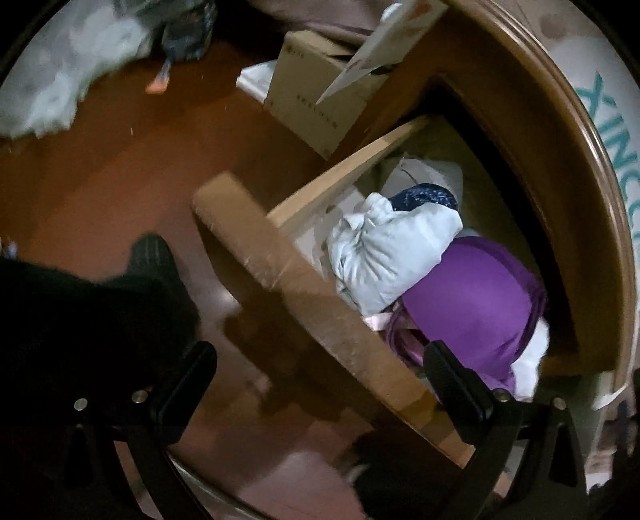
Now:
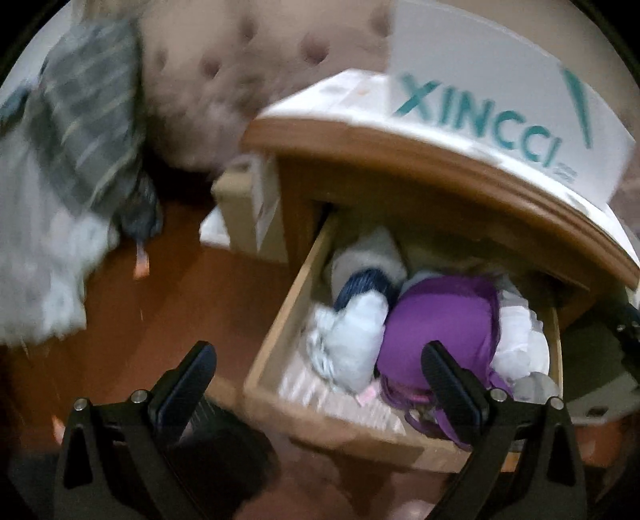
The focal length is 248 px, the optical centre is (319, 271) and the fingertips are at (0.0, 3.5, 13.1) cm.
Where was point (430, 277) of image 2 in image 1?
[484, 241]
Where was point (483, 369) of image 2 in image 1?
[505, 367]
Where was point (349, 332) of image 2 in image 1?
[411, 237]
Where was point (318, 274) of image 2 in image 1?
[377, 161]
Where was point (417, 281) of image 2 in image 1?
[473, 235]
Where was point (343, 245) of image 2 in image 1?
[411, 153]
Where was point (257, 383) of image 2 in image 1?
[283, 222]
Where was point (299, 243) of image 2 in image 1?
[383, 115]
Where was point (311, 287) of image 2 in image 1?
[366, 169]
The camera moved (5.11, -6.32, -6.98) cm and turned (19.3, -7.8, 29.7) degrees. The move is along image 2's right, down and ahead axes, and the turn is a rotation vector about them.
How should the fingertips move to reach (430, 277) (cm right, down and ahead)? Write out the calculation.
Same point in image 1: (484, 241)
Lens distortion: too large to triangulate
Depth ~ 28.4 cm
Right of the camera ~ 13.7 cm
Down from the camera ~ 0.7 cm
From the fingertips = (right, down, depth) - fingertips = (13.7, 0.7, 28.4) - (0.0, 3.5, 13.1) = (13.7, -2.8, 15.3) cm
Between the fingers? no
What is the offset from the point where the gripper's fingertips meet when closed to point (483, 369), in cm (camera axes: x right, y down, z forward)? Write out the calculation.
Same point in image 1: (505, 367)
Lens distortion: too large to triangulate
Depth ~ 18.5 cm
Right of the camera ~ 15.7 cm
Down from the camera ~ 9.3 cm
From the fingertips = (right, down, depth) - fingertips = (15.7, 9.3, 18.5) - (0.0, 3.5, 13.1) = (15.7, 5.8, 5.4) cm
Between the fingers? no
